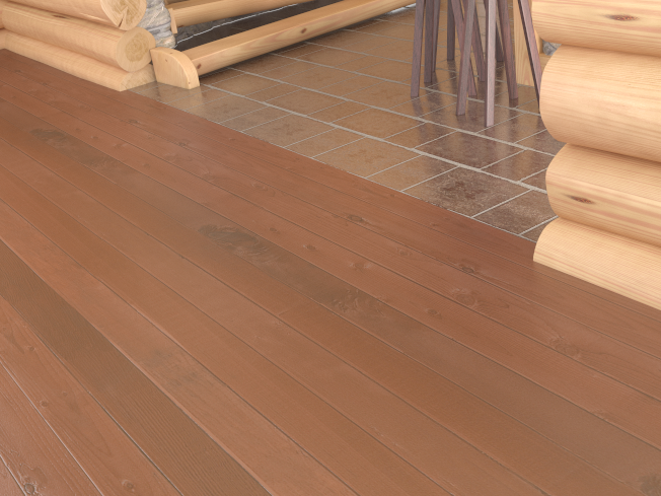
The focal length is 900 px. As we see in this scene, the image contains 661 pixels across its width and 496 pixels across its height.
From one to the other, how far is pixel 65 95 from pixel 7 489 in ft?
16.6

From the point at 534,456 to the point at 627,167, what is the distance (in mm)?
1285

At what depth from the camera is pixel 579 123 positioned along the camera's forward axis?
342 centimetres

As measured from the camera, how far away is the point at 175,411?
3.16 meters

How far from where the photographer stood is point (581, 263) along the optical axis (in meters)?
3.61

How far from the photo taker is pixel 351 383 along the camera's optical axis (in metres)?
3.17

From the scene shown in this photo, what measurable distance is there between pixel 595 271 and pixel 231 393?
150cm

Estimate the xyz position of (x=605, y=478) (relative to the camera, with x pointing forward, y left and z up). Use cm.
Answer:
(259, -79, -66)

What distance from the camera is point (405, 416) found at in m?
2.96

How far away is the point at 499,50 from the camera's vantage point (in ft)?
21.3

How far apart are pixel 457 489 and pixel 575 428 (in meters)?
0.45

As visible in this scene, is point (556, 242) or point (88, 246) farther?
point (88, 246)

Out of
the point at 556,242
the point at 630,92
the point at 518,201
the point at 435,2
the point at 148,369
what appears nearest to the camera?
the point at 630,92

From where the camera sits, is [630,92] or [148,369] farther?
[148,369]

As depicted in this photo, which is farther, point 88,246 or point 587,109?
point 88,246

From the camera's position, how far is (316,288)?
12.6 ft

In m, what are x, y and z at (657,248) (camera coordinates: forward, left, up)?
(3.43, -1.23, 0.00)

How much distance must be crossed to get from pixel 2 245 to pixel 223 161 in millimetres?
1391

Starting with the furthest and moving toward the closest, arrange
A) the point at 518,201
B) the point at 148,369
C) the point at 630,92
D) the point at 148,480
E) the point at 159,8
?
the point at 159,8
the point at 518,201
the point at 148,369
the point at 630,92
the point at 148,480

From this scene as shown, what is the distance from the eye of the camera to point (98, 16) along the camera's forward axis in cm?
711

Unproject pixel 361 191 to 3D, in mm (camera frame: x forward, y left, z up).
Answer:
(4722, -161, 297)

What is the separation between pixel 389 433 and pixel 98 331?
1.47 metres

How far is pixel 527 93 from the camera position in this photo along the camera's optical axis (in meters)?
5.78
